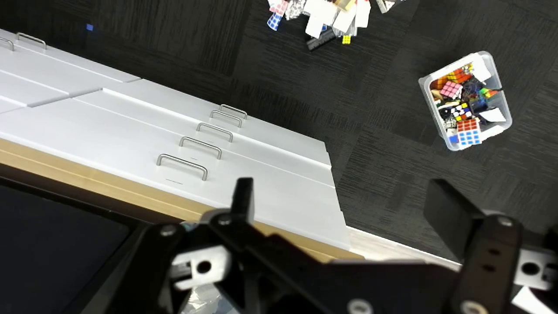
Input: Please compute the straight-line distance between the spot at pixel (95, 259) and the spot at pixel (192, 247). (in meters) Leave out the unit.
Output: 0.448
Input: distance the spot at pixel (175, 129) and the spot at pixel (326, 72)
(in meters) Leave out the unit.
Output: 0.719
Input: How far do you reckon the spot at pixel (200, 76) is from the spot at pixel (448, 287) (meters)? Leave out the unit.
Output: 1.422
Input: What depth does the camera see the spot at pixel (192, 247) at (meters)? Leave out the unit.
Output: 0.109
Input: Which is at a greater distance from the camera, the spot at pixel (417, 198) or the spot at pixel (448, 287)?
Output: spot at pixel (417, 198)
Input: When you look at this picture and think about how far things are from the camera, which would you say is nearer, the spot at pixel (175, 129) or the spot at pixel (326, 72)?
Output: spot at pixel (175, 129)
